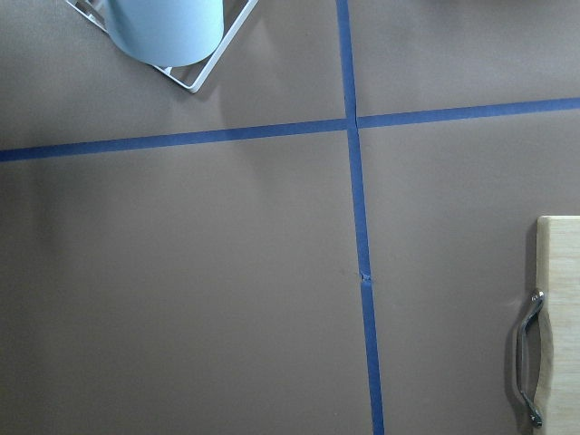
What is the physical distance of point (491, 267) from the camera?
0.364 metres

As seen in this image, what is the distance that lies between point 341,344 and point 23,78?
0.359 m

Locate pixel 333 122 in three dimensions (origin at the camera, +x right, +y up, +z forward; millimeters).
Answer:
(37, 83, 362)

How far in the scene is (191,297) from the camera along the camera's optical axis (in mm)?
366

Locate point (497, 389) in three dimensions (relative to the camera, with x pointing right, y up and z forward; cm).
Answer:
(18.0, -14.7, 36.6)

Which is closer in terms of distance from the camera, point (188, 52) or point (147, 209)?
point (188, 52)

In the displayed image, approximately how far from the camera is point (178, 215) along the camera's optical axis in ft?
1.195

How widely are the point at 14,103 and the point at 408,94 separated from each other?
1.112 feet

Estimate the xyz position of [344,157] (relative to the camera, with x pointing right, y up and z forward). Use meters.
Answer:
(0.047, 0.054, 0.362)

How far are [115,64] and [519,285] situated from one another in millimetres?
397

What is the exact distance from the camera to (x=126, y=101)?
1.188 feet

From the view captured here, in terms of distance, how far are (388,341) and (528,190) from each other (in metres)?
0.177

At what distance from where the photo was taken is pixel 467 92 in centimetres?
36.0

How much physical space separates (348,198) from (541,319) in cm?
19.3

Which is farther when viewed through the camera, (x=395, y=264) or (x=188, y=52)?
(x=395, y=264)

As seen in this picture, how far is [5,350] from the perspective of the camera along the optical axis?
1.207ft

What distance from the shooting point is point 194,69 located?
35.9cm

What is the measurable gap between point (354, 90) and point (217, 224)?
0.540 ft

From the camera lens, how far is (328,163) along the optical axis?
1.189ft

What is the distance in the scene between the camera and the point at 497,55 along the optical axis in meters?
0.359
